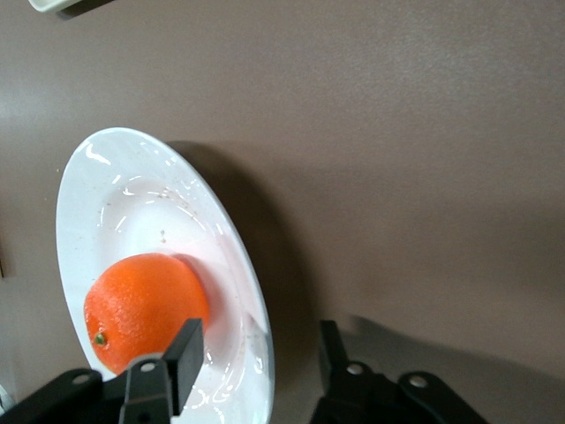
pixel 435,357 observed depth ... 14.5 cm
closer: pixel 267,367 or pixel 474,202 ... pixel 474,202
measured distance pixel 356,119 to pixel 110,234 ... 20.8 cm
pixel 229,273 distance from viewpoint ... 19.9 cm
